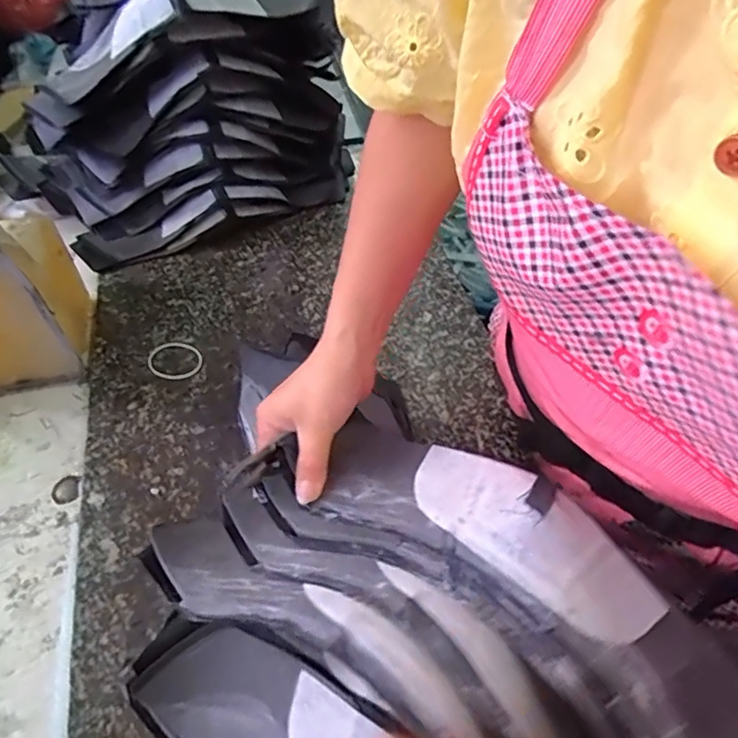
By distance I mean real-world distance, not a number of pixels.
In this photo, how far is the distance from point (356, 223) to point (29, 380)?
0.366 m

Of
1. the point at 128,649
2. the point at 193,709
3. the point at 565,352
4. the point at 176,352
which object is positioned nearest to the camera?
the point at 565,352

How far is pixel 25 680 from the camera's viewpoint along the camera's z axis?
1.260ft

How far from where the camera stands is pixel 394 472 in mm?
371

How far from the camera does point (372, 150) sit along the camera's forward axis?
1.176ft

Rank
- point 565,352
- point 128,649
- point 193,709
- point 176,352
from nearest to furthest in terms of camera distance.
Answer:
point 565,352, point 193,709, point 128,649, point 176,352

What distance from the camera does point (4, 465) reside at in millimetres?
473

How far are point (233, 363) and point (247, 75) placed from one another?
28.8 cm

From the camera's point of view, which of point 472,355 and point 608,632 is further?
point 472,355

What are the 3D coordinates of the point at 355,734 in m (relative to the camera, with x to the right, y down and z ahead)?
(-0.008, 0.191, 0.305)

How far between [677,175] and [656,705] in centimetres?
25.6

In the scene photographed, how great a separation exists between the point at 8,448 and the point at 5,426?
25 mm

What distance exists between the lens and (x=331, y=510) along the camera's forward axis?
14.02 inches

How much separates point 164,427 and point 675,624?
386 mm

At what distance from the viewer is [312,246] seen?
2.009 feet

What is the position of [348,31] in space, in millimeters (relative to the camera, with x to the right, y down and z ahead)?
(-12, -197, 308)

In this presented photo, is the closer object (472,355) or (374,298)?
(374,298)

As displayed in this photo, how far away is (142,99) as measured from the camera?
1.688ft

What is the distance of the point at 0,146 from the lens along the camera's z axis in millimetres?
669

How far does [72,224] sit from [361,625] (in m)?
0.595

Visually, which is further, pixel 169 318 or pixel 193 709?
pixel 169 318

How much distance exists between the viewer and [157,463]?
17.98 inches

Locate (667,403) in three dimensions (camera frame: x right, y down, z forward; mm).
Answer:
(122, 13, 235)
